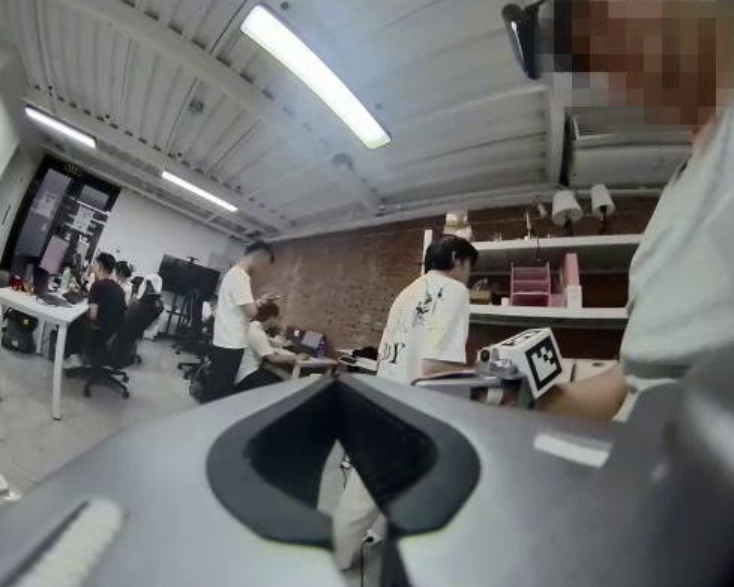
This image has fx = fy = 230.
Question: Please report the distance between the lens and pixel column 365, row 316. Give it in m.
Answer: Maybe 2.745 m.

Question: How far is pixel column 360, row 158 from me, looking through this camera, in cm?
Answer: Roughly 221.4 cm.

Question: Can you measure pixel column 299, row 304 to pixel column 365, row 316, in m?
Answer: Roughly 1.242 m in a straight line.

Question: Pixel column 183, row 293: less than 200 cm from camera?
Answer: no

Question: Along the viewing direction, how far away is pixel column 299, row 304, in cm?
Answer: Its depth is about 344.3 cm.

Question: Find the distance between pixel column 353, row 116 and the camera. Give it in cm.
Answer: Approximately 126.2 cm.

